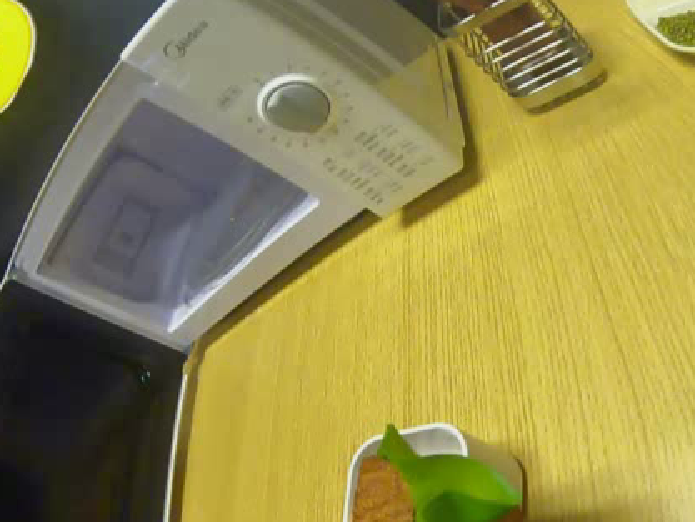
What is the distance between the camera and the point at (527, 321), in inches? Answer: 9.9 inches
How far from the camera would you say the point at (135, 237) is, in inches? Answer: 23.4 inches
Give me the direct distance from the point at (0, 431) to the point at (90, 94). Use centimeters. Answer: 56.2 centimeters
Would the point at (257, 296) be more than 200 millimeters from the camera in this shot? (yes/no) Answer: yes
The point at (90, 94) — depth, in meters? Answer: 0.706 meters
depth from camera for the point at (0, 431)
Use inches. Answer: 14.5 inches
